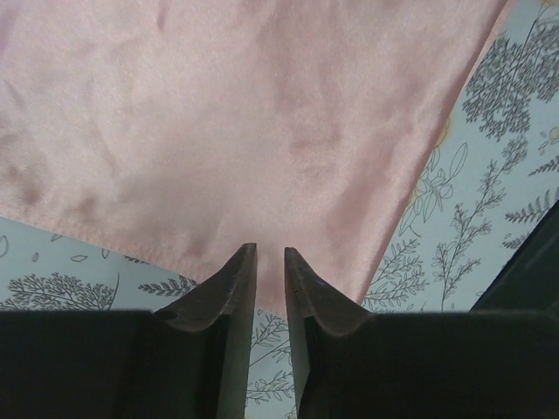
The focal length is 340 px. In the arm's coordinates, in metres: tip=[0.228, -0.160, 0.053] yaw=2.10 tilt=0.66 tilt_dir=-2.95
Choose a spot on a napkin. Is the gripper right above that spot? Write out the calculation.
Napkin: at (262, 131)
Spot straight below the gripper: (255, 232)
Offset right in the image ≈ 0.002 m
Offset up in the image ≈ 0.051 m
Image right, in the arm's axes = (cos(yaw), sin(yaw)) = (cos(2.10), sin(2.10)) = (-0.505, 0.863)
Image up, in the arm's axes = (-sin(yaw), cos(yaw)) = (-0.863, -0.505)
Move = offset right * image right + offset up * image up = 0.002 * (-0.505, 0.863) + 0.051 * (-0.863, -0.505) = (-0.045, -0.024) m
Goal = tip + move = (0.228, -0.160) + (-0.045, -0.024) = (0.183, -0.184) m
Distance to move = sqrt((-0.045)^2 + (-0.024)^2) = 0.051 m
Lined up (within 0.02 m)? 0.051 >= 0.02, so no
